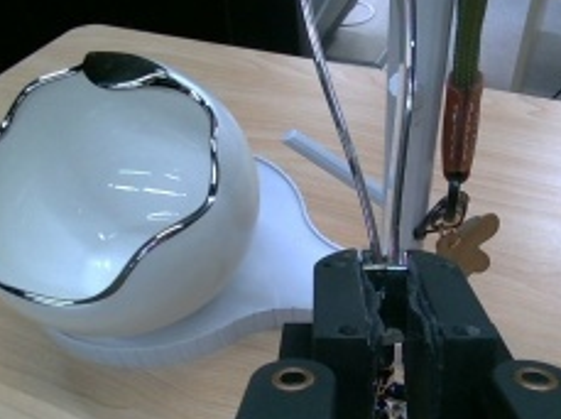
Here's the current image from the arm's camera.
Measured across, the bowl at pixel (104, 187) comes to 12.2cm.
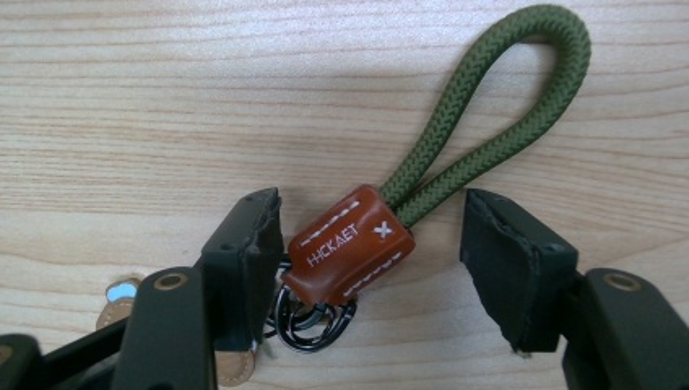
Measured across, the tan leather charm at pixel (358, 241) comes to 2.2cm.
